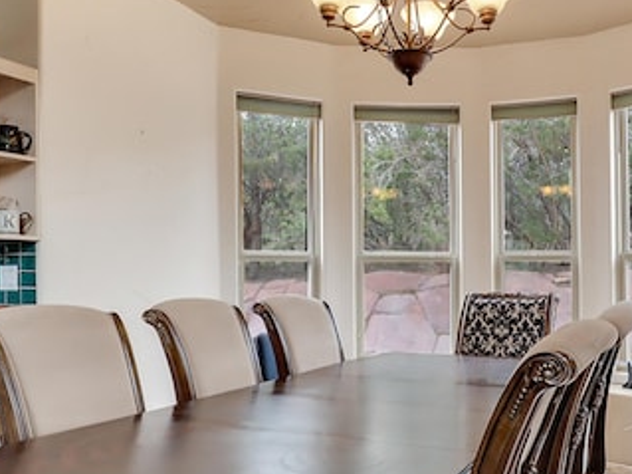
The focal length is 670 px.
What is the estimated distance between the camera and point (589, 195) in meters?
3.98

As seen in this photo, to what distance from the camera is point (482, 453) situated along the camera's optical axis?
1026 millimetres

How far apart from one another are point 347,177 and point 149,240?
1.38 m

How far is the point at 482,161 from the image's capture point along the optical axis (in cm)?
429

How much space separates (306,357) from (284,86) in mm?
2101

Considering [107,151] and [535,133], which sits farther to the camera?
[535,133]

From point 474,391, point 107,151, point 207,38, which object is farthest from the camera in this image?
point 207,38

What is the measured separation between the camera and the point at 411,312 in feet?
14.5

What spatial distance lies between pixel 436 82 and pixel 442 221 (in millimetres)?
907

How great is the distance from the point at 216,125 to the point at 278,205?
615 millimetres

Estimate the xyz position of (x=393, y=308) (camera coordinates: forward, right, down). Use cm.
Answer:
(443, 53, 48)

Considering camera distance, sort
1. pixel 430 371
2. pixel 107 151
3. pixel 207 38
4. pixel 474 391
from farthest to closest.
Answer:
pixel 207 38 → pixel 107 151 → pixel 430 371 → pixel 474 391

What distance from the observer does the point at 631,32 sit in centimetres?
387

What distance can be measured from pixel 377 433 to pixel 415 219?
9.57 feet

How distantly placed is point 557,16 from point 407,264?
1758 millimetres

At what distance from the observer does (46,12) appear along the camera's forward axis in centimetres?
316

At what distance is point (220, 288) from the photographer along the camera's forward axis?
163 inches

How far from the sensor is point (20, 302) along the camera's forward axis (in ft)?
10.2

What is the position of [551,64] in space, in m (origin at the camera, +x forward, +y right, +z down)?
(4.16, 1.50, -1.09)

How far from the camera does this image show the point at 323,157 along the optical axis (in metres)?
4.44

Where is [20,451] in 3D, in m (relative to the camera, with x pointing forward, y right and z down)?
(1.53, -0.65, 0.48)

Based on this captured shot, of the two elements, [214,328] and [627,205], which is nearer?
[214,328]

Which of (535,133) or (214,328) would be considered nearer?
(214,328)
